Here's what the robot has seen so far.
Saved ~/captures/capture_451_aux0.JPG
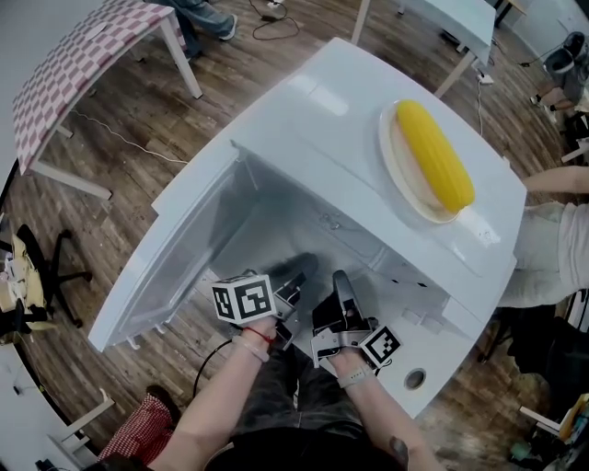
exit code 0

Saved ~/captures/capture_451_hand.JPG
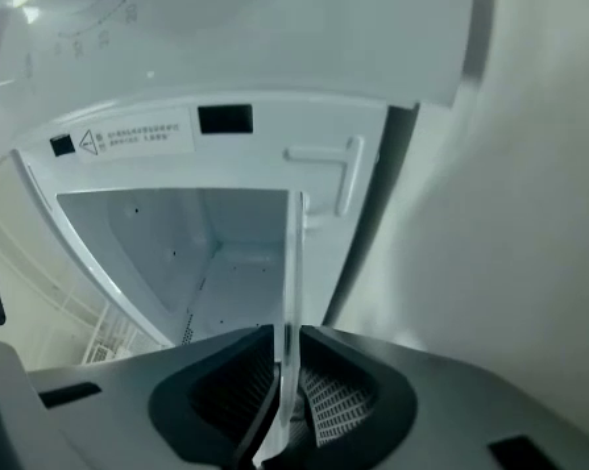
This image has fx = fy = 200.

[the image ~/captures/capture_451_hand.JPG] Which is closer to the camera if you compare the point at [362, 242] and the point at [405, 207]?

the point at [405, 207]

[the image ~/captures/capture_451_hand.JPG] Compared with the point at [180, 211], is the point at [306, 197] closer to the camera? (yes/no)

yes

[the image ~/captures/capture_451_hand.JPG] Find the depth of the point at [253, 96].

6.5 cm

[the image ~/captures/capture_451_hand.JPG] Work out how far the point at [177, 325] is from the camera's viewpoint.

26.2 cm

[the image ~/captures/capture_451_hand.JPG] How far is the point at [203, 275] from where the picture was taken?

36.4 cm

